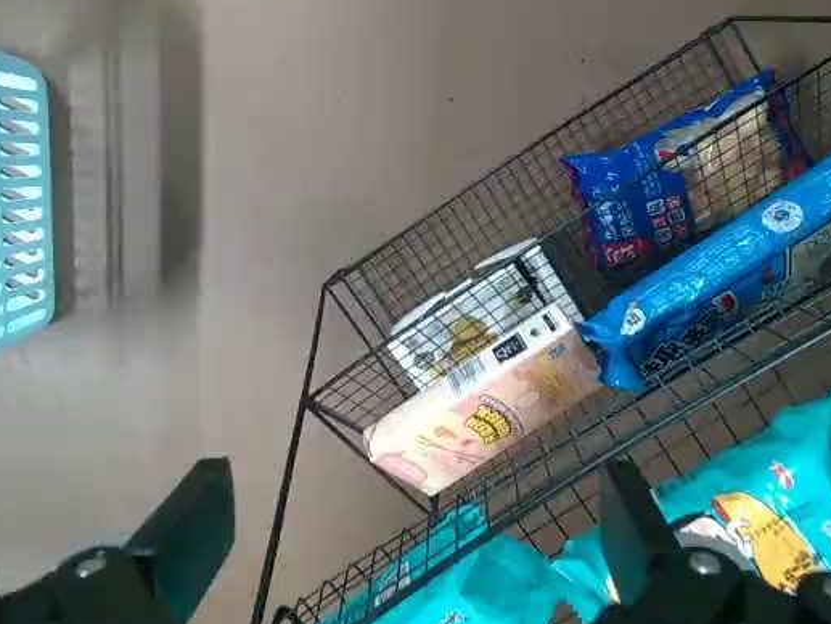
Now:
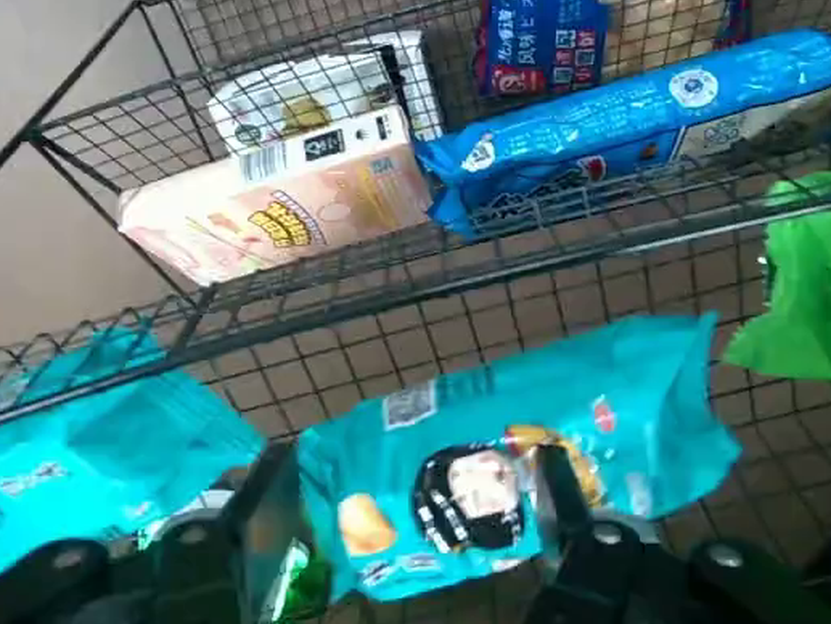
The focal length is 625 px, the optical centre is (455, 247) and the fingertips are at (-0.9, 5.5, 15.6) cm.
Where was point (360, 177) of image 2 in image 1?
[543, 366]
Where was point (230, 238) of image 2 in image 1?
[451, 445]
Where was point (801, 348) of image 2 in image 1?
out of view
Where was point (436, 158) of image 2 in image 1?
[597, 333]
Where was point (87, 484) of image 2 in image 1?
out of view
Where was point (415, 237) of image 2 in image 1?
[593, 404]
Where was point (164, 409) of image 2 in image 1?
[502, 563]
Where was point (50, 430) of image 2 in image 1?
[447, 586]
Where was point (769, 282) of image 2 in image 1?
out of view
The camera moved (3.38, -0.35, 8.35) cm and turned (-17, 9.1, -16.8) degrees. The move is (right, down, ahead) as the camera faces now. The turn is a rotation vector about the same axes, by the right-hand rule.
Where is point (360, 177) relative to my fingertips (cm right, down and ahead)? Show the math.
Match in image 1: (543, 366)
Lens distortion: small
Corrected for the turn = (543, 366) rotated by (17, -9.1, 16.8) degrees = (433, 186)
Shift in x = 433 − 360 = 73 px
Pixels from centre = 433 − 455 = -22 px
Depth = (focal length × move right − pixels from centre × move ahead) / shift = (625 × 3.38 − (-22) × 8.35) / 73 = (2112.5 − (-183.7)) / 73 = 2296.2 / 73 = 31.5 cm
Right of the camera = (x − centre x) × depth / focal length = (360 − 455) × 31.5 / 625 = -4.8 cm
Down from the camera = (y − centre y) × depth / focal length = (177 − 247) × 31.5 / 625 = -3.5 cm
Offset = (right, down, depth) − fingertips = (-4.8, -3.5, 31.5) − (-0.9, 5.5, 15.6) = (-3.9, -9.0, 15.9) cm
Would the fingertips close on that exact spot? no
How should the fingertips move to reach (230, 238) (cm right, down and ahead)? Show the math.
Match in image 1: (451, 445)
Lens distortion: small
Corrected for the turn = (451, 445) rotated by (17, -9.1, 16.8) degrees = (325, 234)
Shift in x = 325 − 230 = 95 px
Pixels from centre = 325 − 455 = -130 px
Depth = (focal length × move right − pixels from centre × move ahead) / shift = (625 × 3.38 − (-130) × 8.35) / 95 = (2112.5 − (-1085.5)) / 95 = 3198 / 95 = 33.7 cm
Right of the camera = (x − centre x) × depth / focal length = (230 − 455) × 33.7 / 625 = -12.1 cm
Down from the camera = (y − centre y) × depth / focal length = (238 − 247) × 33.7 / 625 = -0.5 cm
Offset = (right, down, depth) − fingertips = (-12.1, -0.5, 33.7) − (-0.9, 5.5, 15.6) = (-11.2, -6.0, 18.1) cm
Would the fingertips close on that exact spot? no
